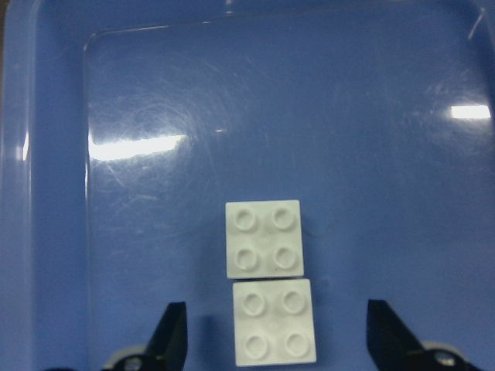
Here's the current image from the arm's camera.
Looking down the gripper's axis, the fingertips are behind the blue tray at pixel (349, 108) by 34 mm.
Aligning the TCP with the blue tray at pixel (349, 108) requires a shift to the right.
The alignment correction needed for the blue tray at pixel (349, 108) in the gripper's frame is 39 mm to the right and 94 mm up.
